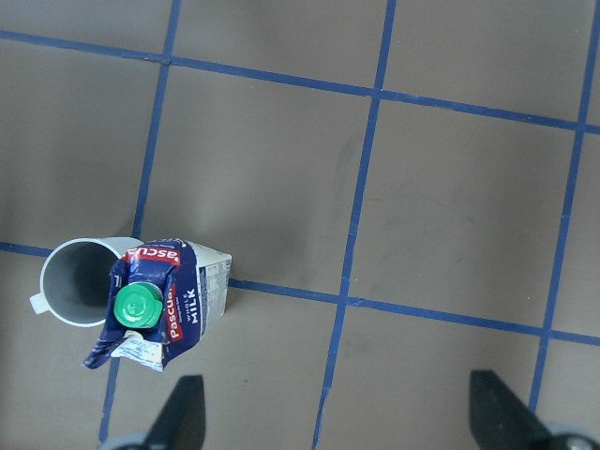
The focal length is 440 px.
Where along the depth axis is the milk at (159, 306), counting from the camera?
Approximately 29.6 cm
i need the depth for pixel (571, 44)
Approximately 48.9 cm
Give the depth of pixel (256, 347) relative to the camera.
Approximately 49.7 cm
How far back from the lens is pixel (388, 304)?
Approximately 49.6 cm
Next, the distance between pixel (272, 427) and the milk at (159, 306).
Approximately 27.7 cm
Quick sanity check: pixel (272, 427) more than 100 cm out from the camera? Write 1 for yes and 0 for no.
0
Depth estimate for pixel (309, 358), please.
Approximately 49.8 cm
